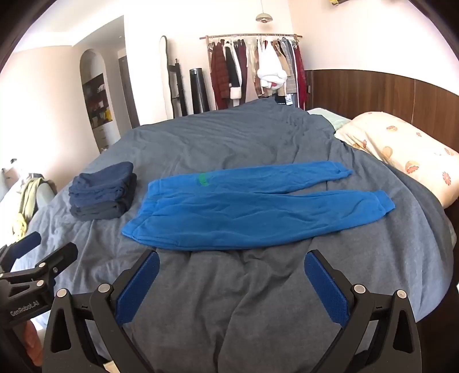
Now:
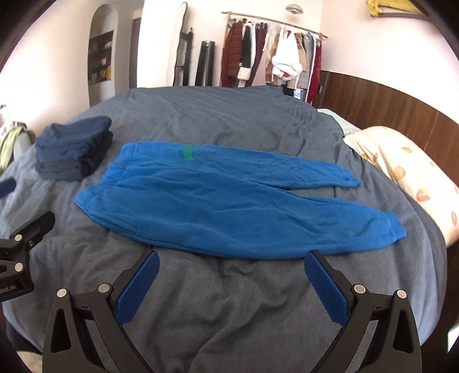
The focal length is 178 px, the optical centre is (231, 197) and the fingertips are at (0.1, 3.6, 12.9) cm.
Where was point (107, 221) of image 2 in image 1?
[153, 241]
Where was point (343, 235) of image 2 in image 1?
[333, 218]
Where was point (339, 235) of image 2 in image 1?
[329, 219]
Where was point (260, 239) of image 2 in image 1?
[267, 232]
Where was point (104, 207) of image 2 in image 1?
[148, 232]
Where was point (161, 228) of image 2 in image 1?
[195, 238]
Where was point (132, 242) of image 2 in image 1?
[175, 252]
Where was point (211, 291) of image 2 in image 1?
[236, 271]
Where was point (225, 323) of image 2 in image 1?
[247, 290]
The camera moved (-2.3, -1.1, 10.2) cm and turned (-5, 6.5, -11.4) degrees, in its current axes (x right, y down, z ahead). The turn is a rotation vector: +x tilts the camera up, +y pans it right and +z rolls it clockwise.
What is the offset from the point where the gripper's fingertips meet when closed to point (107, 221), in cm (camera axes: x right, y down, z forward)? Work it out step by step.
In image 1: (153, 241)
Lens distortion: too large to triangulate
Depth ≈ 22.4 cm
Right of the camera ≈ -19.3 cm
Down from the camera ≈ 3.7 cm
Offset = (right, down, depth) − fingertips = (-19.3, 3.7, 22.4) − (0.1, 3.6, 12.9) = (-19.4, 0.1, 9.5) cm
Between the fingers? no
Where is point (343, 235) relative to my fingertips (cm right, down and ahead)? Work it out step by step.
In image 1: (333, 218)
Lens distortion: too large to triangulate
Depth ≈ 25.2 cm
Right of the camera ≈ 18.8 cm
Down from the camera ≈ 6.3 cm
Offset = (right, down, depth) − fingertips = (18.8, 6.3, 25.2) − (0.1, 3.6, 12.9) = (18.7, 2.7, 12.3) cm
Between the fingers? no
